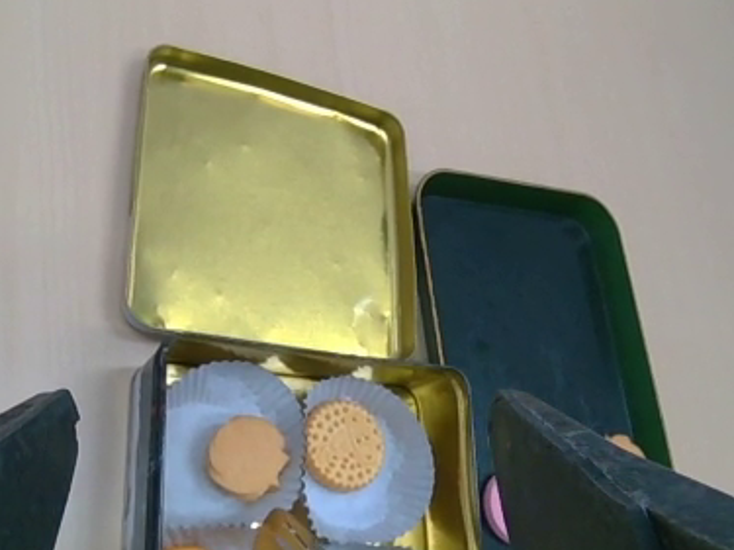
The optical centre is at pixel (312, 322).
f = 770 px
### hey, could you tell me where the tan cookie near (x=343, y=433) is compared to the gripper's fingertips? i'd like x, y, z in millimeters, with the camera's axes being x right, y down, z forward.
(22, 43, 263)

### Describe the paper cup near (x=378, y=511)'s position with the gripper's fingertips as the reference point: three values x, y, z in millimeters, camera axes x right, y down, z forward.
(41, 86, 262)

